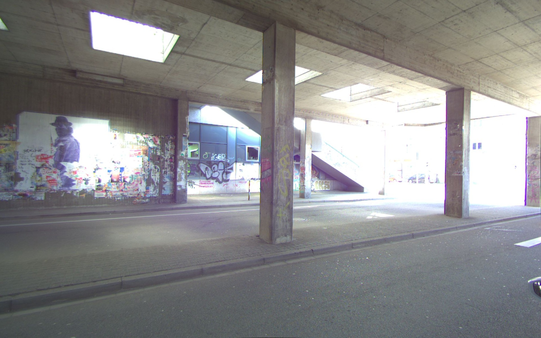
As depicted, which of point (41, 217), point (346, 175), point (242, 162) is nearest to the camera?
point (41, 217)

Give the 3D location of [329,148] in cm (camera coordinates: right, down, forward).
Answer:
(401, -154, 1938)

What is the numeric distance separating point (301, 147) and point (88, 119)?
10.3 metres

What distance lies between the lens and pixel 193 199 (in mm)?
12983

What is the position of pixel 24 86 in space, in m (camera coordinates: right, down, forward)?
(-8.63, -2.83, 9.68)

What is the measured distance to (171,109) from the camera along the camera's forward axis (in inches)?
483

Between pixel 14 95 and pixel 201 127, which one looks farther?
pixel 201 127

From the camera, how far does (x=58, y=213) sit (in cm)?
919

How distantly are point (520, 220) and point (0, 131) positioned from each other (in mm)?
17261

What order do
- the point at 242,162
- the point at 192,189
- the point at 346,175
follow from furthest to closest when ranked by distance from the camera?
the point at 346,175, the point at 242,162, the point at 192,189

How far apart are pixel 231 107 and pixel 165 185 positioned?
484 cm

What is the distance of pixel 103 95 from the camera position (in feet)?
35.8

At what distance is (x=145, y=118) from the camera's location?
38.4ft

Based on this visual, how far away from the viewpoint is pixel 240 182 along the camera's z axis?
17.8 metres

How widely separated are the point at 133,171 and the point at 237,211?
491 centimetres

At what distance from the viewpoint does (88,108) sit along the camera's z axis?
35.0ft

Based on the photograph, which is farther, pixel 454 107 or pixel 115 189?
pixel 115 189

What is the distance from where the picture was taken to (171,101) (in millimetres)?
12282

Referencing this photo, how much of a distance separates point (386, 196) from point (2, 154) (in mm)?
18710

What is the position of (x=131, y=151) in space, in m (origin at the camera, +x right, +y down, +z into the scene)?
(-5.82, -0.76, 11.45)

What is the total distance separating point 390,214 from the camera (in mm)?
9758

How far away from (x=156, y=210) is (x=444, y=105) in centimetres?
1080

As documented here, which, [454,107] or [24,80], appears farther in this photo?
[24,80]
